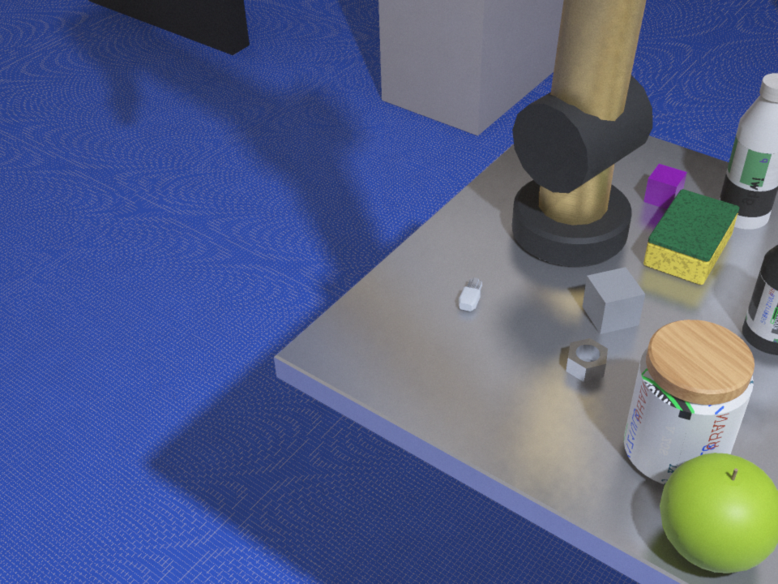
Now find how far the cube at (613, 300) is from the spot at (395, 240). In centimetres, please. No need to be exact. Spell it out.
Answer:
one hundred nineteen centimetres
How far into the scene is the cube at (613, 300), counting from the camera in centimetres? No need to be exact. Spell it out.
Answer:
eighty-four centimetres
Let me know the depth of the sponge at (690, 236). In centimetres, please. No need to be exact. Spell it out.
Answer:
ninety centimetres
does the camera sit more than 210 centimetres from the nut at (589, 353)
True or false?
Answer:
false
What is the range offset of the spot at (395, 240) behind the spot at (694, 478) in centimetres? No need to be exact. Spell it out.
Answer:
one hundred thirty-five centimetres
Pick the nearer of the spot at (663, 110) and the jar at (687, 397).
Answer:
the jar at (687, 397)
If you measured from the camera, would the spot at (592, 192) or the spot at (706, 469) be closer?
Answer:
the spot at (706, 469)
